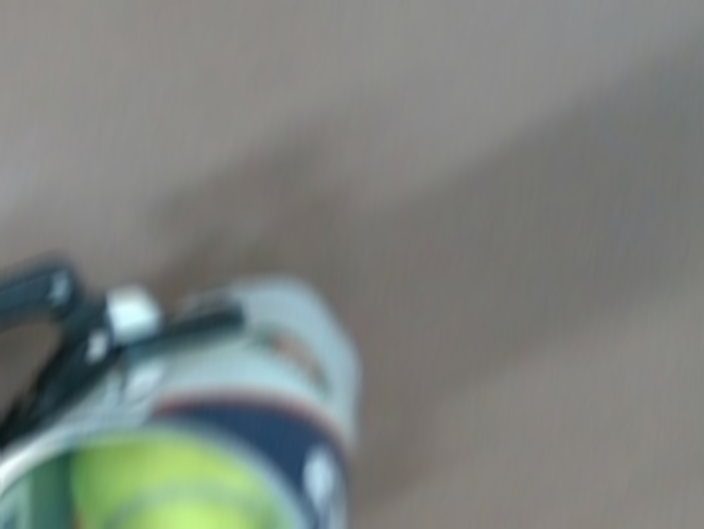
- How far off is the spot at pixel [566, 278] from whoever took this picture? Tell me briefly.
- About 39.5 cm.
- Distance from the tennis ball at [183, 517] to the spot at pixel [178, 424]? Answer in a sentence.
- My estimate is 4.2 cm.
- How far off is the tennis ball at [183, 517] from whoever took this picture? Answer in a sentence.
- The tennis ball at [183, 517] sits about 24.6 cm away.
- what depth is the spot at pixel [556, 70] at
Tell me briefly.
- 37.8 cm from the camera.
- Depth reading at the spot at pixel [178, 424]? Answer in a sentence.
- I'd say 21.6 cm.
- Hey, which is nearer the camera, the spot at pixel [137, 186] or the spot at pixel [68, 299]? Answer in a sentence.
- It looks like the spot at pixel [68, 299] is nearer.
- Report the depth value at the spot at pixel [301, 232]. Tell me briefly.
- About 39.4 cm.
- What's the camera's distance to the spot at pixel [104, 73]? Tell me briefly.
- Roughly 38.3 cm.
